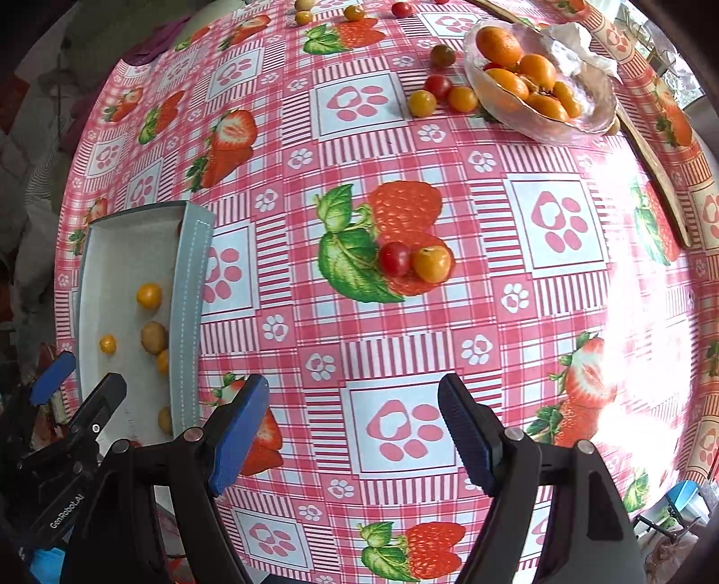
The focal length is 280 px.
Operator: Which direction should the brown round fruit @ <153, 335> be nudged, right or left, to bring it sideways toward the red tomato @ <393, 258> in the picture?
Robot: right
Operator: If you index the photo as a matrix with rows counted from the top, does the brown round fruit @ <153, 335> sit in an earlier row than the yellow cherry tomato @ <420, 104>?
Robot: no
